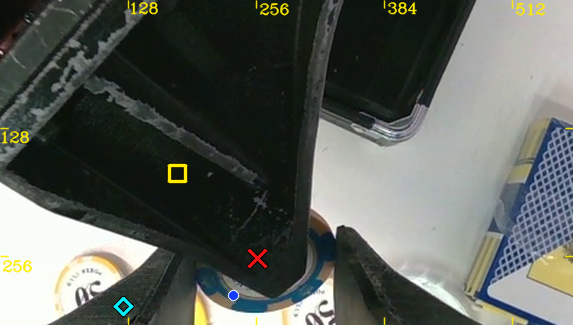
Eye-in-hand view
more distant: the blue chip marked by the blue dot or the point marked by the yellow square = The blue chip marked by the blue dot.
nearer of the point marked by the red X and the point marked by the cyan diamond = The point marked by the cyan diamond.
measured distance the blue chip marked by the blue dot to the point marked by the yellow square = 0.048 meters.
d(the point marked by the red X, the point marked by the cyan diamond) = 0.042 meters.
